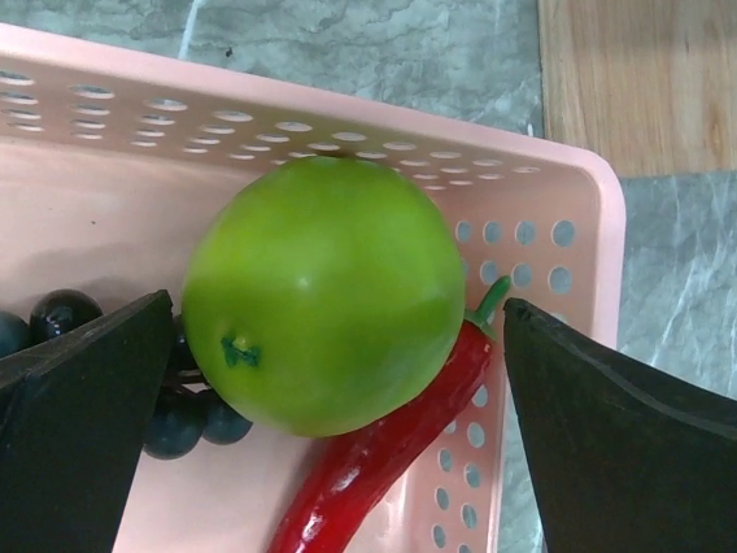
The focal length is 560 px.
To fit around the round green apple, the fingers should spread 0.07 metres.
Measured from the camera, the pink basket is 0.17 metres away.
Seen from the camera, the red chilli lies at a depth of 0.20 metres.
